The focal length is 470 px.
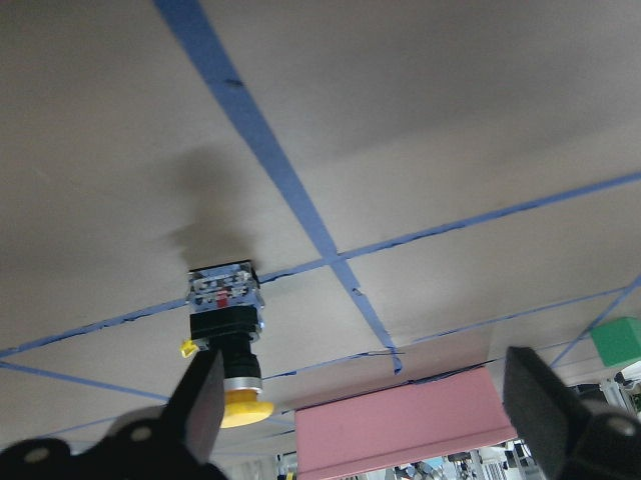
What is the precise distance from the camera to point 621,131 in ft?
0.664

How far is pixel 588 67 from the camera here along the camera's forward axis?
0.534ft

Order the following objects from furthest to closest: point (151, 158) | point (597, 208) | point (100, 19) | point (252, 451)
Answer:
point (252, 451) → point (597, 208) → point (151, 158) → point (100, 19)

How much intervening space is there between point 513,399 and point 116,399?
422 millimetres

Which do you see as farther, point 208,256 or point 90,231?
point 208,256

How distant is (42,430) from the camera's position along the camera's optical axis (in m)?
0.508

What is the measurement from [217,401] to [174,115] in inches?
3.52

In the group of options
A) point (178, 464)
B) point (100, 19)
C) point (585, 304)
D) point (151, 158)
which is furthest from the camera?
point (585, 304)

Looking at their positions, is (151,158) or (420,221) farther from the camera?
(420,221)

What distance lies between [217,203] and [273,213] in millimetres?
26

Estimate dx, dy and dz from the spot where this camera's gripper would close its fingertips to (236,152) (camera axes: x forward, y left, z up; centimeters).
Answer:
(1.1, 4.5, 7.0)

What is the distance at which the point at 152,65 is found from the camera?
0.131m

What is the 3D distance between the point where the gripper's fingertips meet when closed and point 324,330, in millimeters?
226

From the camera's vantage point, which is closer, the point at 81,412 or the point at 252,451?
the point at 81,412

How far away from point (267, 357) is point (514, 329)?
267 mm

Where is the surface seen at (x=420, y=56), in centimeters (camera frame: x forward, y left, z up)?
(14.5, -2.8, 5.7)

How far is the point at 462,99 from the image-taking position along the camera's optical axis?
16.6 cm

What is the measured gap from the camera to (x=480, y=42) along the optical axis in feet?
0.473

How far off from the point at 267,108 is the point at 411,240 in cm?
13.4

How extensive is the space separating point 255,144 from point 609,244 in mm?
273

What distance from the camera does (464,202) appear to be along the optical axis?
234mm

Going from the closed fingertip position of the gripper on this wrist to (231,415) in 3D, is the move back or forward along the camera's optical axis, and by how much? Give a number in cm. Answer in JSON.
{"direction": "forward", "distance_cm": 5.6}

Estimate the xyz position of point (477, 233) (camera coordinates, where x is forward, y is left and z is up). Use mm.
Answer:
(270, -86, 3)

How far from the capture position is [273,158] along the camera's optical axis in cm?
17.7

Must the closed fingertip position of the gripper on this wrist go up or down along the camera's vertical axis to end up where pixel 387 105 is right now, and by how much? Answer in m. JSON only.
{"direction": "up", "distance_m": 0.085}

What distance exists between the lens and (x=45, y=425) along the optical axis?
48.8cm

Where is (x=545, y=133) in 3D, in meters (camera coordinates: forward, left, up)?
(0.194, -0.090, 0.044)
